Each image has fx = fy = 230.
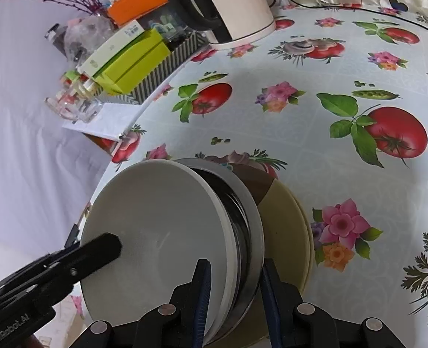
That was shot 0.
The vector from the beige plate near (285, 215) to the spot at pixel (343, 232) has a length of 52 mm.
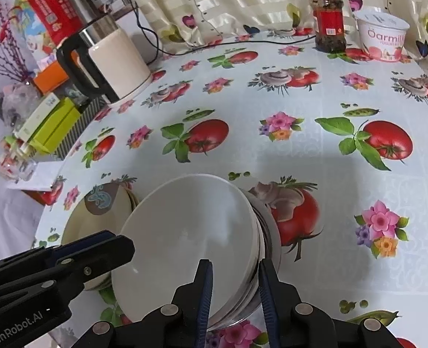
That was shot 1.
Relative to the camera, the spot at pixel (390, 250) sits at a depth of 149 mm.
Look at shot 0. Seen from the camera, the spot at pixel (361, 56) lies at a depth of 237 mm.
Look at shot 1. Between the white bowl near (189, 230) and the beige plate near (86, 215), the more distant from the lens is the beige plate.
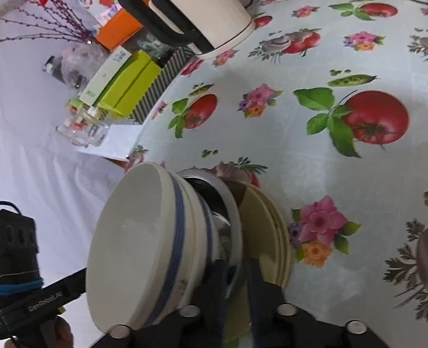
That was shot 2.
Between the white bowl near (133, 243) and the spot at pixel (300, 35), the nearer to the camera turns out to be the white bowl near (133, 243).
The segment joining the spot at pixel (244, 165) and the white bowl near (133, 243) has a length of 136 mm.
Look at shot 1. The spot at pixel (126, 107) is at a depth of 510 mm.
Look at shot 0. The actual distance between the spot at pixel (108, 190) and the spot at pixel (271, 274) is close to 113 mm.
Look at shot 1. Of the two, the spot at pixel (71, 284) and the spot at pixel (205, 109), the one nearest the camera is the spot at pixel (71, 284).
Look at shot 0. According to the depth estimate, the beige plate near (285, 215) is 147 mm from the camera.
